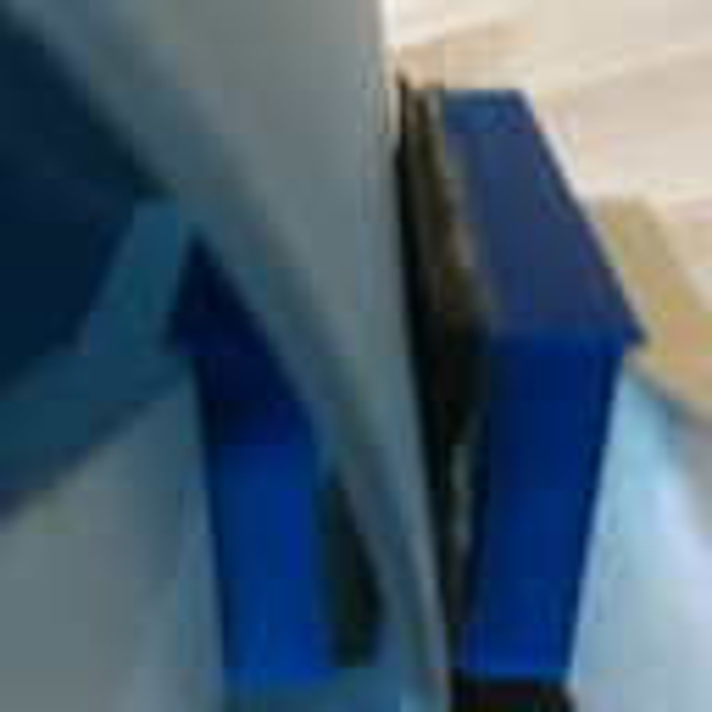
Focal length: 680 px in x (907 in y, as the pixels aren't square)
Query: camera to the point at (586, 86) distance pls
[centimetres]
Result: Estimated at 34.6 centimetres.
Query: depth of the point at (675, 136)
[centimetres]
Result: It's about 36.5 centimetres away.
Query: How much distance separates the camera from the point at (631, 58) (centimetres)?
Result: Maybe 34.0 centimetres.
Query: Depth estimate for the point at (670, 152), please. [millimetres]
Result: Somewhere near 371 millimetres.
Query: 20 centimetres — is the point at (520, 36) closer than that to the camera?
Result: No.
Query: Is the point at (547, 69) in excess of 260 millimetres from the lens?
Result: Yes.
